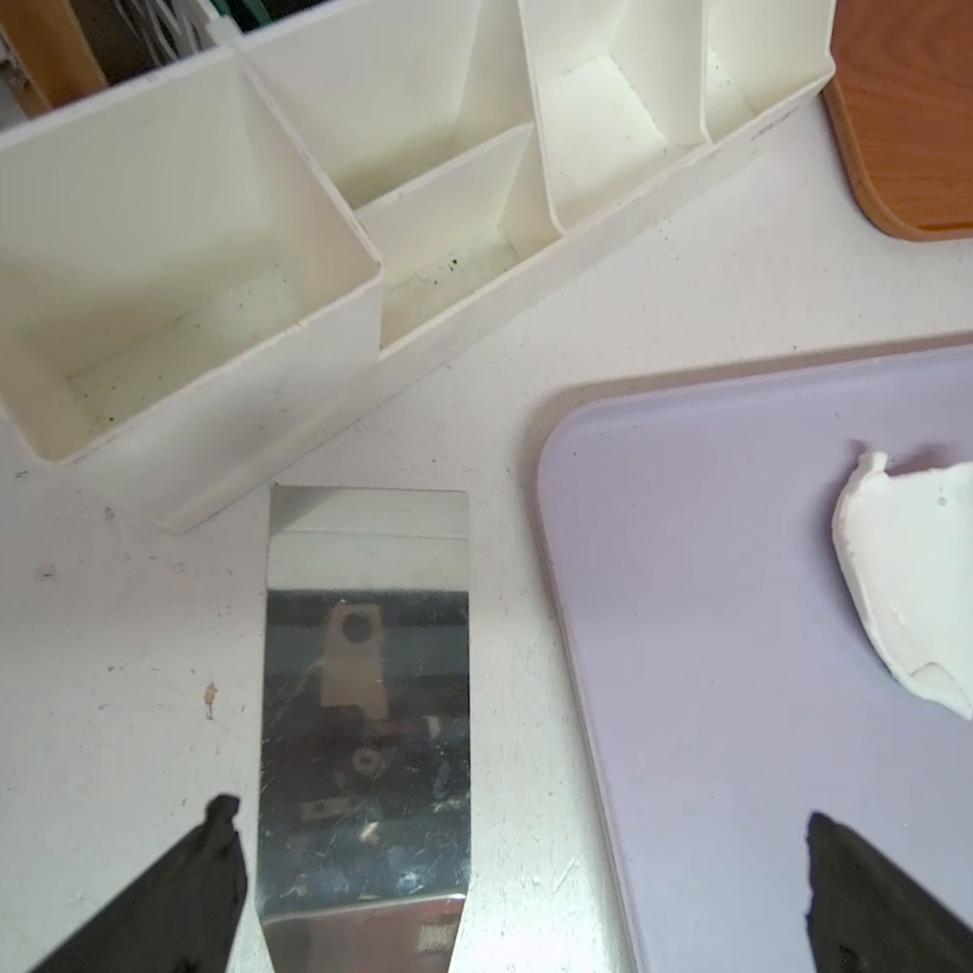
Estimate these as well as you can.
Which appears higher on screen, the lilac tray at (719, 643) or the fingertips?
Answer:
The lilac tray at (719, 643).
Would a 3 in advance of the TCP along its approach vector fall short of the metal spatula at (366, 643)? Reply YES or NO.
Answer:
YES.
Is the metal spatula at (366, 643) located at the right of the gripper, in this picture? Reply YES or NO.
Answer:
NO.
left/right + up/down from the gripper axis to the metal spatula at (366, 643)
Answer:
Left 2.1 in, then down 1.7 in.
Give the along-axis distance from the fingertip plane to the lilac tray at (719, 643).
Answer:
5.4 in.
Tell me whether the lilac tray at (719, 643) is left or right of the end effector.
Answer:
Right.
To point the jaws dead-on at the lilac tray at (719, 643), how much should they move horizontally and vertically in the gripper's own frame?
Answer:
Right 3.3 in, then down 2.6 in.
